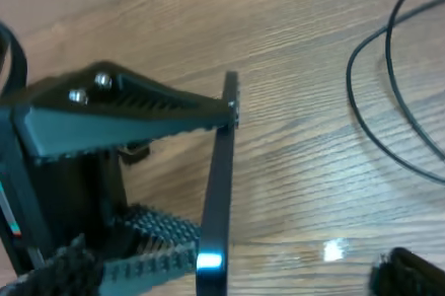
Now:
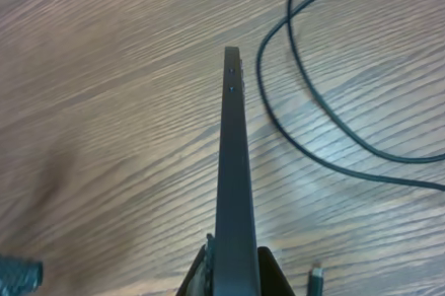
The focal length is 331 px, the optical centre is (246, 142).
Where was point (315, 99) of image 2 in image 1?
[400, 108]
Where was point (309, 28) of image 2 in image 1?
[401, 43]
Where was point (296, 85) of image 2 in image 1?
[382, 93]
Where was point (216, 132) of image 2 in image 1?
[301, 124]
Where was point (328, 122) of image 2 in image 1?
[409, 130]
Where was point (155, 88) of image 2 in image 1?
[250, 79]
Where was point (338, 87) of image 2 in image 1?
[422, 100]
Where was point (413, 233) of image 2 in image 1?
out of view
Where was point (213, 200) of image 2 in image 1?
[290, 184]
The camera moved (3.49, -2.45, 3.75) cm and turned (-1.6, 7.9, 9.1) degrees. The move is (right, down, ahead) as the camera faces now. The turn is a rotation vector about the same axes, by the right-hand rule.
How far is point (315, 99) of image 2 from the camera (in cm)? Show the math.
Match in image 1: (400, 108)
Lens distortion: small
Without the rotation = (400, 108) rotated by (1.6, -7.9, -9.1) degrees = (341, 81)
Disparity in x = 341 - 315 = 26 px
Pixels from centre = 341 - 246 = 95 px
Depth = (focal length * move right - pixels from centre * move ahead) / disparity = (331 * 3.49 - 95 * 3.75) / 26 = (1155.19 - 356.25) / 26 = 798.94 / 26 = 30.7 cm
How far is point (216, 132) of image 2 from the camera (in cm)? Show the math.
Match in image 1: (301, 124)
Lens distortion: small
Without the rotation = (301, 124) rotated by (1.6, -7.9, -9.1) degrees = (251, 110)
Disparity in x = 251 - 216 = 35 px
Pixels from centre = 251 - 246 = 5 px
Depth = (focal length * move right - pixels from centre * move ahead) / disparity = (331 * 3.49 - 5 * 3.75) / 35 = (1155.19 - 18.75) / 35 = 1136.44 / 35 = 32.5 cm
